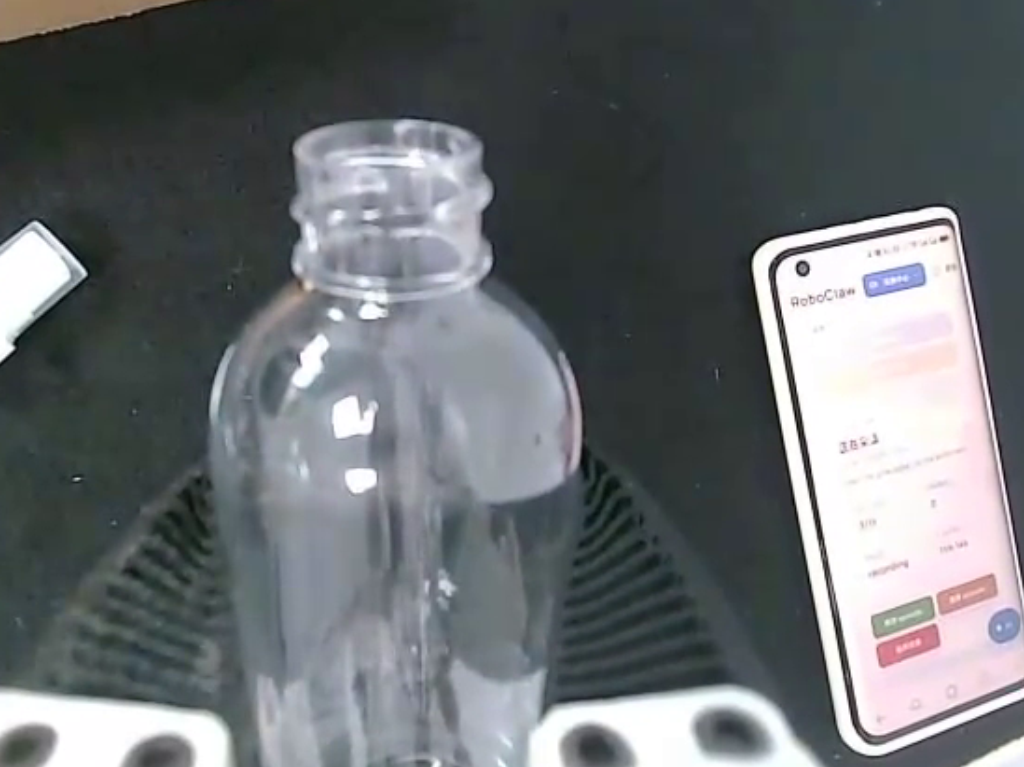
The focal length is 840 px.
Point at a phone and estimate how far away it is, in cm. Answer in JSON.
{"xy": [866, 301], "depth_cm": 27.0}
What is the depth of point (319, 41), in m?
0.233
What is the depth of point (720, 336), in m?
0.257
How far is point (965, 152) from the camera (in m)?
0.283
